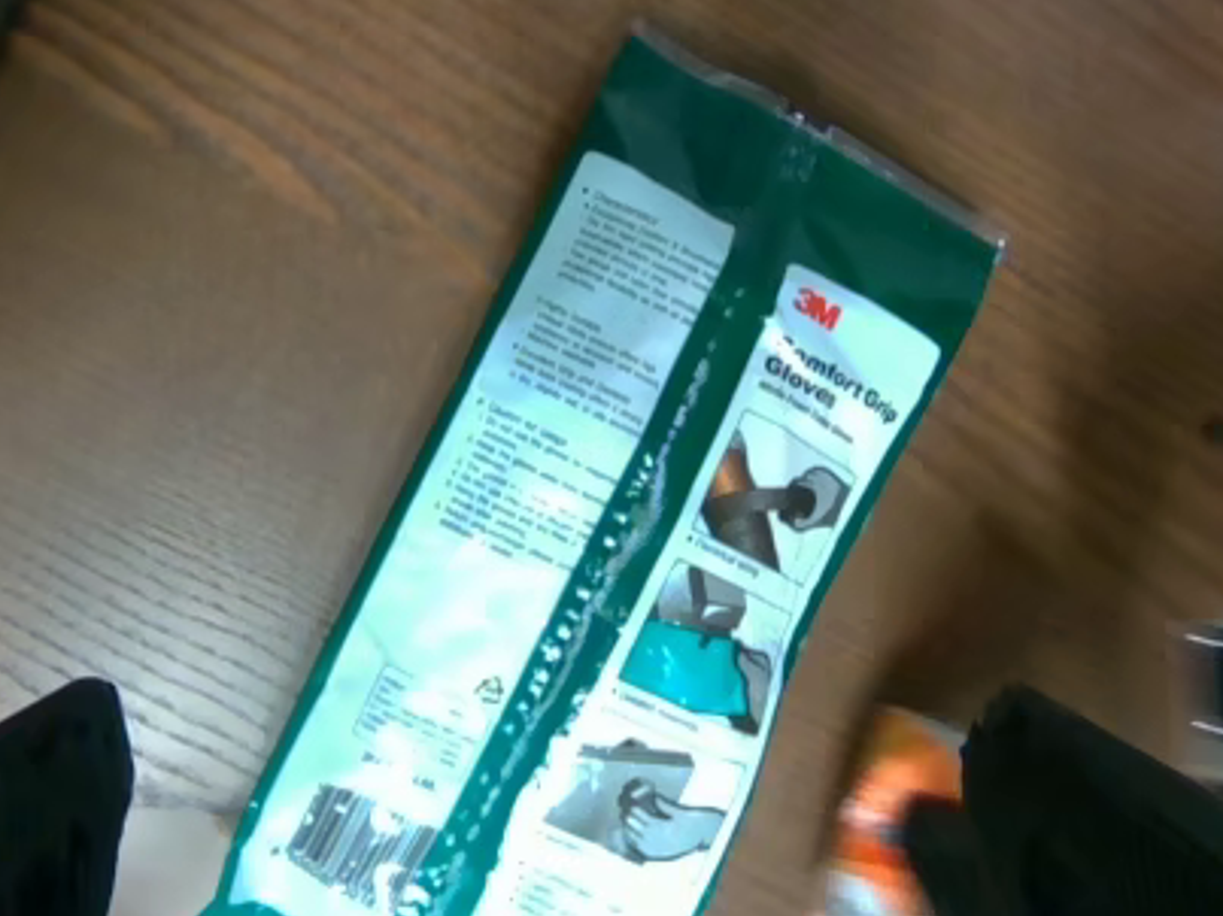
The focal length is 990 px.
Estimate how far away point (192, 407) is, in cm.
31.4
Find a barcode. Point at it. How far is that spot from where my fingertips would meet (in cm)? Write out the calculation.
Where the fingertips would meet: pixel (531, 738), depth ≈ 9.5 cm
Barcode: pixel (362, 847), depth ≈ 28.0 cm
Forward = object depth - fingertip depth = 28.0 - 9.5 = 18.5 cm
Right of the fingertips ≈ -5.0 cm
Down from the fingertips ≈ 9.7 cm
Total distance = sqrt(forward^2 + right^2 + down^2) = sqrt(18.5^2 + (-5.0)^2 + 9.7^2) = 21.5 cm
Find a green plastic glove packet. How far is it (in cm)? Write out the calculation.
Location: (505, 793)
Opposite edges: (411, 478), (792, 658)
Size in the image = sqrt((792 - 411)^2 + (658 - 478)^2) = 421 px
Actual size ≈ 12.9 cm
Depth = focal length * actual size / size in the image = 990 * 12.9 / 421 = 30.3 cm
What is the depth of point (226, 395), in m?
0.315
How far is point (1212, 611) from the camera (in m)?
0.356
